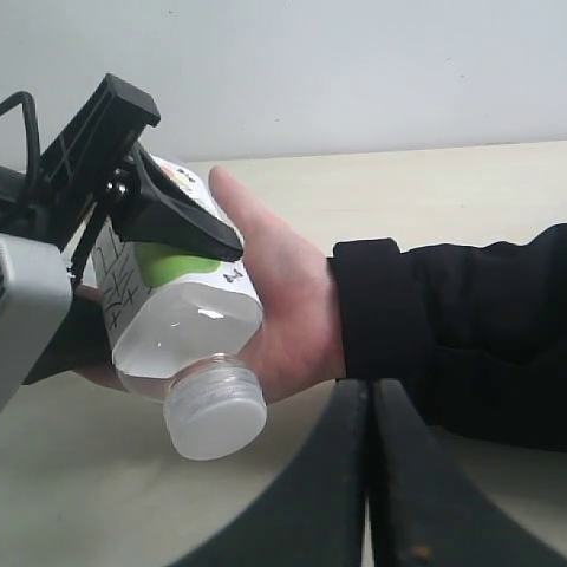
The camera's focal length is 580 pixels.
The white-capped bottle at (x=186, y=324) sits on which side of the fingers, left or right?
My answer: left.
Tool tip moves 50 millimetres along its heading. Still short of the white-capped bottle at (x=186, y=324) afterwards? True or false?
true
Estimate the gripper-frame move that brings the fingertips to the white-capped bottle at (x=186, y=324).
Move the gripper 74 millimetres left, 33 millimetres down and 112 millimetres forward.
